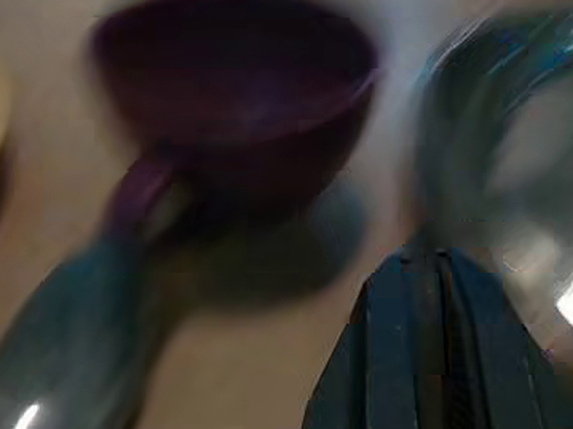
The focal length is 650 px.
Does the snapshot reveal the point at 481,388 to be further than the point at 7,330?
No

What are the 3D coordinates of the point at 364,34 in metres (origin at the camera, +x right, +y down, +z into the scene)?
(0.027, -0.062, 0.219)

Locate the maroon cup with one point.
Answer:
(240, 93)

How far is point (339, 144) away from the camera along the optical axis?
202 mm

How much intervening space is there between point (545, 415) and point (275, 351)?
139 mm

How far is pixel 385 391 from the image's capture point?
0.07 metres

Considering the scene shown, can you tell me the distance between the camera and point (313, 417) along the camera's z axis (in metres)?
0.08

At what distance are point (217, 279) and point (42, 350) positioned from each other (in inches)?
2.31

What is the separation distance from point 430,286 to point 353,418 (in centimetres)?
3.0

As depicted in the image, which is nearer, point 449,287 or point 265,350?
point 449,287

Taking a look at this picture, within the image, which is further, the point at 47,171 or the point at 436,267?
the point at 47,171

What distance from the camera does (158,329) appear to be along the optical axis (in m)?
0.21

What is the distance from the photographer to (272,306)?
0.716 feet

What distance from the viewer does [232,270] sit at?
0.23 m

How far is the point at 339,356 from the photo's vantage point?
0.277 ft

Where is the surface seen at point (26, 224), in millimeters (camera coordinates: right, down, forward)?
(-94, 3, 247)

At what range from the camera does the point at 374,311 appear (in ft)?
0.29
